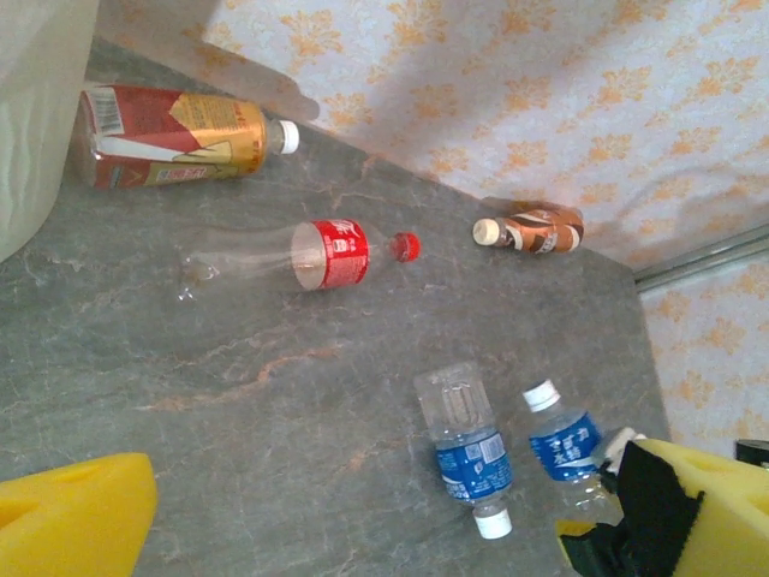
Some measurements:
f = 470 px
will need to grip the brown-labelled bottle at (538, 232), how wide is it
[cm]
I'd estimate 5.8 cm.
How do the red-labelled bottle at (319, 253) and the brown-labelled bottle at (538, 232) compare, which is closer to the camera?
That would be the red-labelled bottle.
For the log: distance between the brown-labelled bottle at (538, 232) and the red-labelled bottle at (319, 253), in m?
Approximately 0.341 m.
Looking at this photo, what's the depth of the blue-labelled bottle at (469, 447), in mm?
Around 425 mm.
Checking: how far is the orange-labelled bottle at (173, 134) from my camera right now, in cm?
Looks like 35.8 cm.
